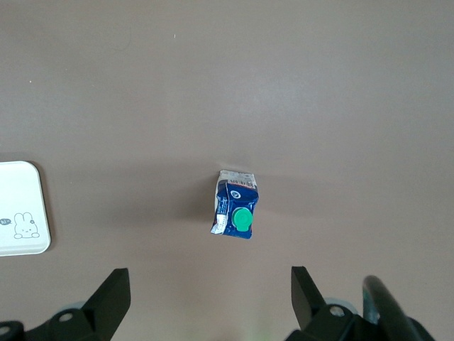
With the gripper as reference, the milk at (235, 206) sits to the right.
The approach depth from the fingertips to the milk at (235, 206) is about 25.9 cm.
